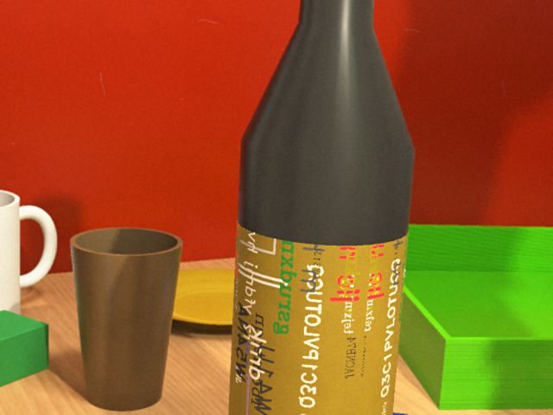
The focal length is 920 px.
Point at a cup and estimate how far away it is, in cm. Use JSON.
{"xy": [124, 312], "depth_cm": 53.7}
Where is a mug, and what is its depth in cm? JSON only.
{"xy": [12, 249], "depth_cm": 67.1}
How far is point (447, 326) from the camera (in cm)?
73.1
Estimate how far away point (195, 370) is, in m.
0.625
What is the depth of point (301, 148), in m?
0.369
